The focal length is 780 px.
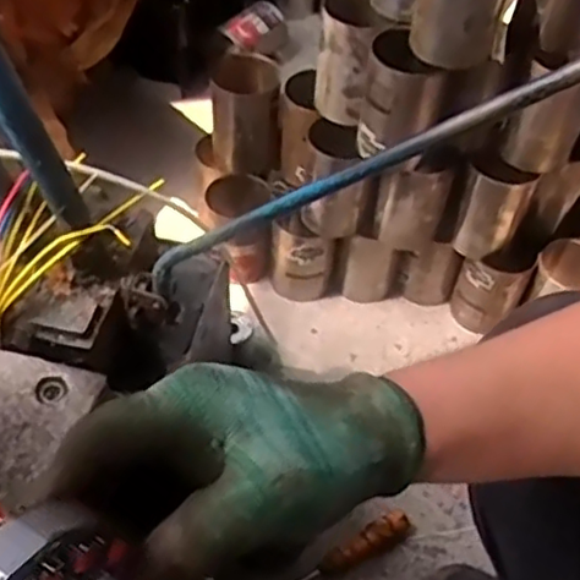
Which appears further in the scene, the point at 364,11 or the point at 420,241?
the point at 420,241

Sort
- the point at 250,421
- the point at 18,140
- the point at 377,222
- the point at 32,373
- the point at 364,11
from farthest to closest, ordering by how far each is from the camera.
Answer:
the point at 377,222
the point at 364,11
the point at 18,140
the point at 32,373
the point at 250,421

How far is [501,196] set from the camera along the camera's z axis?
91.6cm

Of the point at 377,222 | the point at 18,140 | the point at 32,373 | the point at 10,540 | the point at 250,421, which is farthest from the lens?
the point at 377,222

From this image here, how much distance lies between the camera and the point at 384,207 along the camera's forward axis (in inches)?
38.02

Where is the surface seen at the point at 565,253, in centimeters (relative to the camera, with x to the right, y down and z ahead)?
(36.1, -4.6, 101.3)

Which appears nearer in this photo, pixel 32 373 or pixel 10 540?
pixel 10 540

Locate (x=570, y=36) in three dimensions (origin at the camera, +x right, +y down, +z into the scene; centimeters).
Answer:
(29.6, -26.6, 83.0)

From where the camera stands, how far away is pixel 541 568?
49.7 centimetres

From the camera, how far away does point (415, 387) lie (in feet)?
1.15

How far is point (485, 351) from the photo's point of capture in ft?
1.23

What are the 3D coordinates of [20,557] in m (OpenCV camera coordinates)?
(-0.088, 0.087, 0.249)

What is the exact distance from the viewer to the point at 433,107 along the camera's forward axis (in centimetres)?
85.8

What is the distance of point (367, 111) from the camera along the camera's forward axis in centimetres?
88.3

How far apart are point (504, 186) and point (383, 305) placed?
26.4cm

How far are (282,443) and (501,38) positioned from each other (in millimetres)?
623

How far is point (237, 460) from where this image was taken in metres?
0.29

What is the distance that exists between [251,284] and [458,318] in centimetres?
30.2

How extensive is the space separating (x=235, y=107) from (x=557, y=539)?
69.9cm

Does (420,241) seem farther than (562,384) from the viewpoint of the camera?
Yes

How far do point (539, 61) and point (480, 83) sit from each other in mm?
65

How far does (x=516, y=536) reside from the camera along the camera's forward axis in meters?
0.50

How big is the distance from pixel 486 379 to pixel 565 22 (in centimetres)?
59.3
